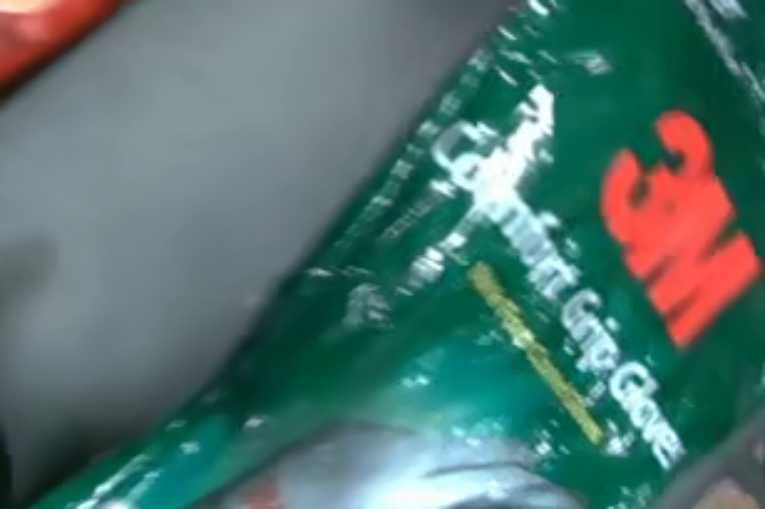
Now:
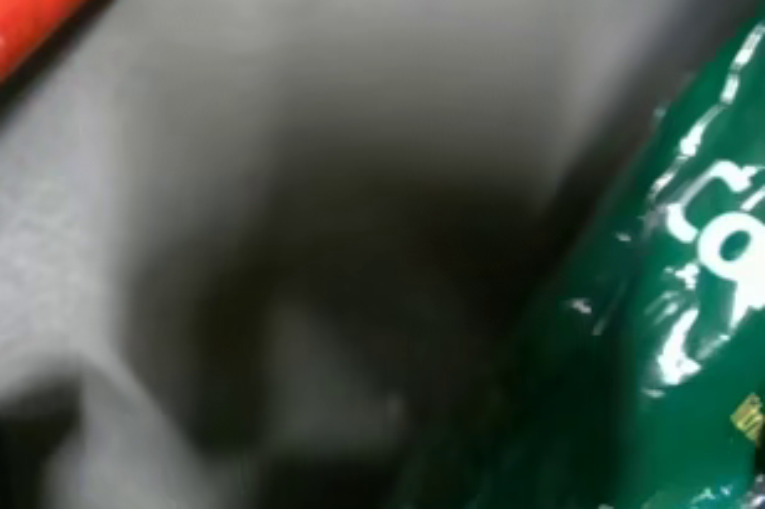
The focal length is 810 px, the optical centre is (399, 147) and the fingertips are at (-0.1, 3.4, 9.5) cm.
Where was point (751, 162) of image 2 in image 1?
[480, 122]
